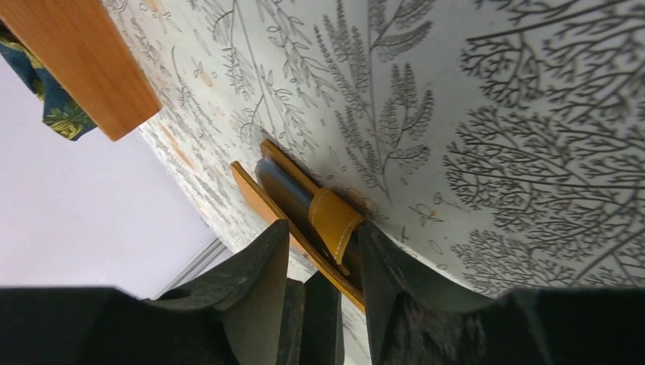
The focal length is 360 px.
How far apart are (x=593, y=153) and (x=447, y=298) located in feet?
0.12

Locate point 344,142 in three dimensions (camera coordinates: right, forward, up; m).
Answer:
(0.008, 0.124, 0.014)

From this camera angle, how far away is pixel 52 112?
239mm

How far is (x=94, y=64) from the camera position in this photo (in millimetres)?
237

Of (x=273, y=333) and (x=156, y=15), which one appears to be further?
(x=156, y=15)

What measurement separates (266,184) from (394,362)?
12.9cm

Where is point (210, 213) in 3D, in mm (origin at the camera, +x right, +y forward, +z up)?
(-200, 644, -56)

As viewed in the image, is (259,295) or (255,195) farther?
(255,195)

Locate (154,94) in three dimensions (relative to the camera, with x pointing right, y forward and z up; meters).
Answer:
(-0.134, 0.286, 0.070)

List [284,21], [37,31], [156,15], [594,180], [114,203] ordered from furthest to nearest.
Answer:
[114,203]
[37,31]
[156,15]
[284,21]
[594,180]

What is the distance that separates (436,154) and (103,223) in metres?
0.71

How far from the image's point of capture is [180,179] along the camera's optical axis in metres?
0.62

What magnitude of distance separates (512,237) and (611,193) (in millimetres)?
32

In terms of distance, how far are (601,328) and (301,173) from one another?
0.14 meters

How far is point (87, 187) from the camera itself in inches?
22.71

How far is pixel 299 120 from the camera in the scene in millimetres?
137

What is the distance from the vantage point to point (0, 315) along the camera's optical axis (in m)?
0.03

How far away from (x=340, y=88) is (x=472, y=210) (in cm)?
5.1

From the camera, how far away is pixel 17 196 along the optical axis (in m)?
0.50

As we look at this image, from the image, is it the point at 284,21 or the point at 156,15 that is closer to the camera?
the point at 284,21

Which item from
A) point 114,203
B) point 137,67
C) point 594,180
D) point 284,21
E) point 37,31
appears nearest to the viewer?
point 594,180

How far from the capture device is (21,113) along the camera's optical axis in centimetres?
44.3

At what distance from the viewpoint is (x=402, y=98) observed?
0.291ft
